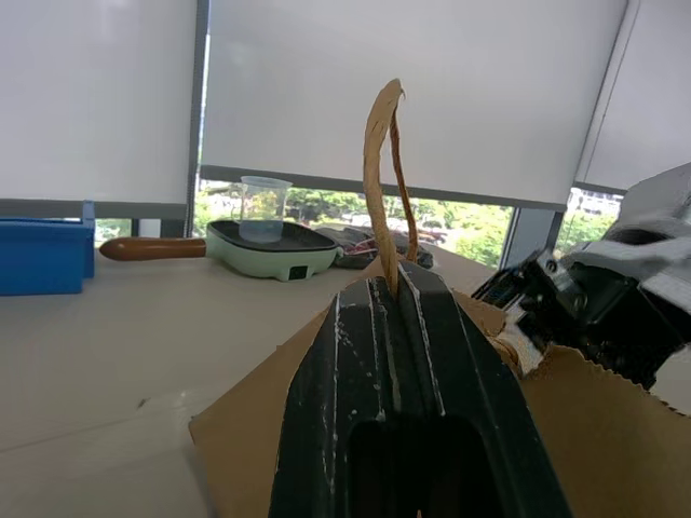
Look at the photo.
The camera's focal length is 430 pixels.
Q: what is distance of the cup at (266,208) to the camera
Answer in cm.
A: 65.2
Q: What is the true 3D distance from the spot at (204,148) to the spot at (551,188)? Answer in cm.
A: 95.9
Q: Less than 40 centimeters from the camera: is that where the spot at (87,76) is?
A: No.
